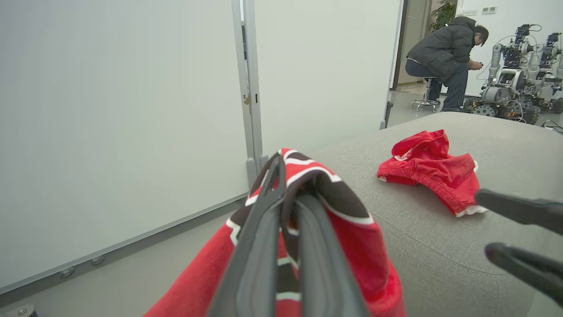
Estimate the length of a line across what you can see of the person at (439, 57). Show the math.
Actual span ~ 61.8 cm
Opposite edges: (414, 46), (468, 70)
Apparent span = sqrt((468 - 414)**2 + (70 - 46)**2) = 59 px
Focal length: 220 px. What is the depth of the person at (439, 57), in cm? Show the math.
Depth = focal length * actual span / apparent span = 220 * 61.8 / 59 = 230.4 cm
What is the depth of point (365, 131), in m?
1.364
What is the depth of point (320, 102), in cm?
105.9
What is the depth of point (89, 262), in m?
0.709
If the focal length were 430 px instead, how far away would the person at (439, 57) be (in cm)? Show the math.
Depth = focal length * actual span / apparent span = 430 * 61.8 / 59 = 450.4 cm
